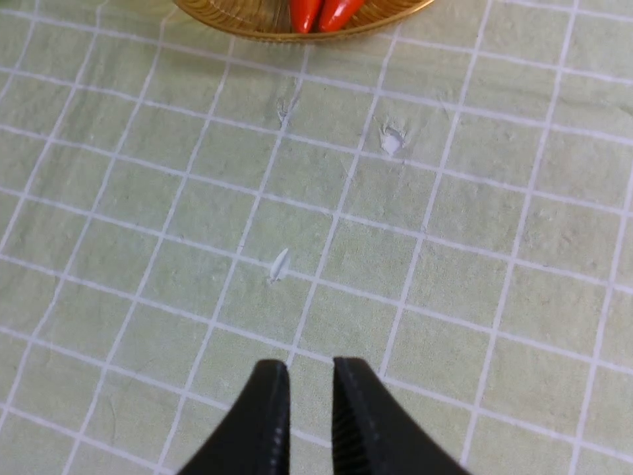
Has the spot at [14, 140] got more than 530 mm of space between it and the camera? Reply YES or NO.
NO

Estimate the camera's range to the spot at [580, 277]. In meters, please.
Roughly 0.312 m from the viewpoint.

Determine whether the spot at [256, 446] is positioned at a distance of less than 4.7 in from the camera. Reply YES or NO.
YES

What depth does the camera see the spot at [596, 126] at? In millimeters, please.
335 mm from the camera.

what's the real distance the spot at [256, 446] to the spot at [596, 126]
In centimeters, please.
Around 31.2 cm.

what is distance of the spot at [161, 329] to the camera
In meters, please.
It's roughly 0.329 m from the lens.

